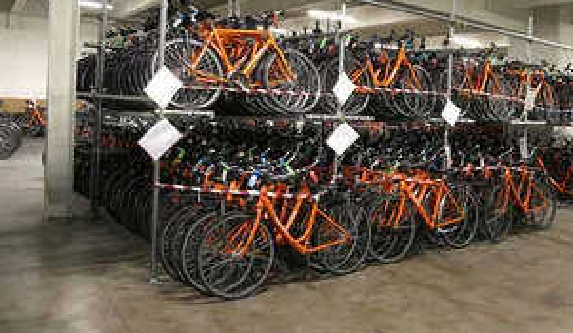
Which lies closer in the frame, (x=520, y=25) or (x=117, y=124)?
(x=117, y=124)

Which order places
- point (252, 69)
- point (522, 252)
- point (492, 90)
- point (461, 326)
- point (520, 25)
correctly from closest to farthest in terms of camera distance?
point (461, 326), point (252, 69), point (522, 252), point (492, 90), point (520, 25)

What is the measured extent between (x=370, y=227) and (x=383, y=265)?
43 cm

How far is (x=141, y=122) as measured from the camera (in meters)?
6.75

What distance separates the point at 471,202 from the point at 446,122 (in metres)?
0.87

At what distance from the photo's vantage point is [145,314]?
10.8 feet

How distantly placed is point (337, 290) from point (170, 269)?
1.22m

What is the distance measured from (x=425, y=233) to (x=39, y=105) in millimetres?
11768

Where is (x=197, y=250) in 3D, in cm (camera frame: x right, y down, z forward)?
(-59, 56, 354)

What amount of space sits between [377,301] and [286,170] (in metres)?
1.15

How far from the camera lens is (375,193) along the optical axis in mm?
4440

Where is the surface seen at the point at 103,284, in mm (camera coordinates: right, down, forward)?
(-1301, 843, 3836)

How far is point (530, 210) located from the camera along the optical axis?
5897 mm

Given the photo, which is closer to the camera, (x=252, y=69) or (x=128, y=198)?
(x=252, y=69)

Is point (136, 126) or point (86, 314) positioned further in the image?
point (136, 126)

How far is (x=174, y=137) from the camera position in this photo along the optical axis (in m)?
3.58

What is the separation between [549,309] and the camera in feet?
11.8

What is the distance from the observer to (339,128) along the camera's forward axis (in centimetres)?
418

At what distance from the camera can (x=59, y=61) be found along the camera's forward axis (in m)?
5.77

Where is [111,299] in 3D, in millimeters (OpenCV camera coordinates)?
(-1152, 879, 3545)

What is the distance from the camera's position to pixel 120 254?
4602mm

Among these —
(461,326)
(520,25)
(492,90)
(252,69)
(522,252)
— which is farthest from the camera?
(520,25)

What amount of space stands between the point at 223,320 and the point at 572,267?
325 centimetres
